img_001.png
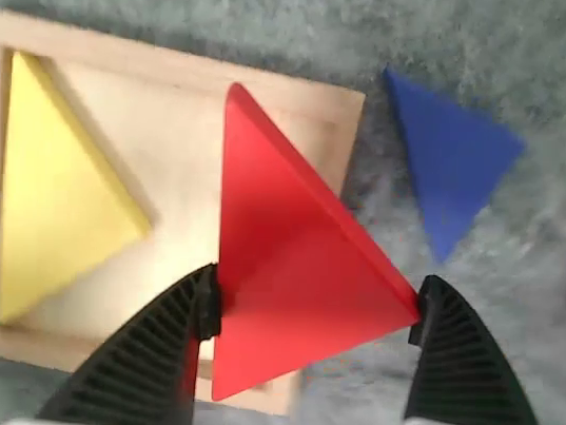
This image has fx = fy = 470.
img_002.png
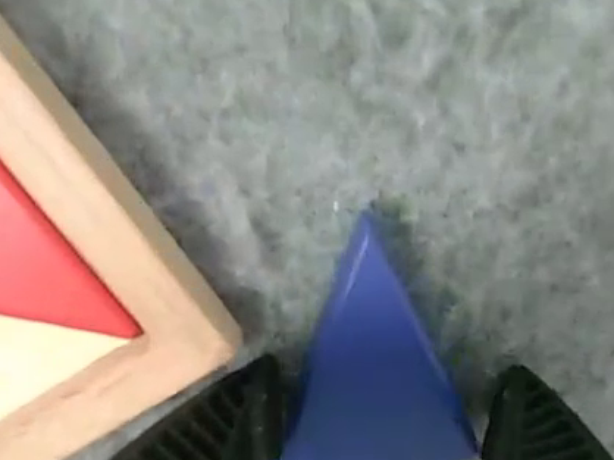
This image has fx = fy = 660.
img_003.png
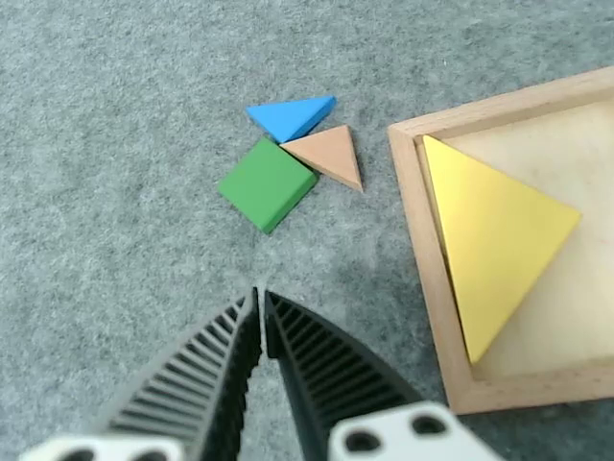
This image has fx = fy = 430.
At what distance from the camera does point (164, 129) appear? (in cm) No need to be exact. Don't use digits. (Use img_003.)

Twenty-four centimetres.

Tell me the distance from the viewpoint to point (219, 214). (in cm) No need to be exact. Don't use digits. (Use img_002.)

Eleven centimetres.

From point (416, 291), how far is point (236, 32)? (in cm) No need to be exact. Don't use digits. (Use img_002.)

Five centimetres.

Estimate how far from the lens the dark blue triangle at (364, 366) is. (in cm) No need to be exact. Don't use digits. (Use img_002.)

Eleven centimetres.

